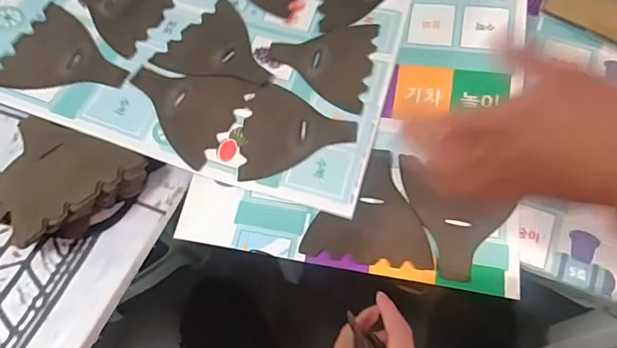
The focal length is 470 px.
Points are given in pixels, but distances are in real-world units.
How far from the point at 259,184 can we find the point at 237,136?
0.072 m

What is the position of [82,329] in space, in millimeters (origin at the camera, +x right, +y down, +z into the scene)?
(-245, 168, 510)

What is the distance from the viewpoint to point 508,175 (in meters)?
0.305

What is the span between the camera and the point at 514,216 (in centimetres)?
54.6

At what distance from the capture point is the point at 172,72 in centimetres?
62.5

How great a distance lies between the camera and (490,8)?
665mm

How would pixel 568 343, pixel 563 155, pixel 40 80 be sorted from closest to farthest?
pixel 563 155 < pixel 40 80 < pixel 568 343

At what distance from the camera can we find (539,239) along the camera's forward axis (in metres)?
0.534

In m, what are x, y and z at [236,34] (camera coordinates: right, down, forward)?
(-0.101, -0.197, 0.662)

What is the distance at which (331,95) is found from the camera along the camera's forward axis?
0.627 m

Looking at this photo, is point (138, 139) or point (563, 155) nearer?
point (563, 155)

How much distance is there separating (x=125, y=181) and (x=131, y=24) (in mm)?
240

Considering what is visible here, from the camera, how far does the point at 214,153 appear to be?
1.918 ft

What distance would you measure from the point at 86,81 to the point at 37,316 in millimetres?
290

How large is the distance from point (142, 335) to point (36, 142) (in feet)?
2.489

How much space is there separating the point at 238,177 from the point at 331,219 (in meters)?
0.124

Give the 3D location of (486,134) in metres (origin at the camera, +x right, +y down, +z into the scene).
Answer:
(0.115, -0.026, 0.305)

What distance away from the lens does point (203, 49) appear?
64.5 cm

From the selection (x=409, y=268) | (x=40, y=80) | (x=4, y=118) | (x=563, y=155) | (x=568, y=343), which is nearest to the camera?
(x=563, y=155)

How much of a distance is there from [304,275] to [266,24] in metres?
0.817

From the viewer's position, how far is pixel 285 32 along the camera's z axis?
26.35 inches

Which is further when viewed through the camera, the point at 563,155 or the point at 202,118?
the point at 202,118

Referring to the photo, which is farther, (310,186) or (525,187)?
(310,186)
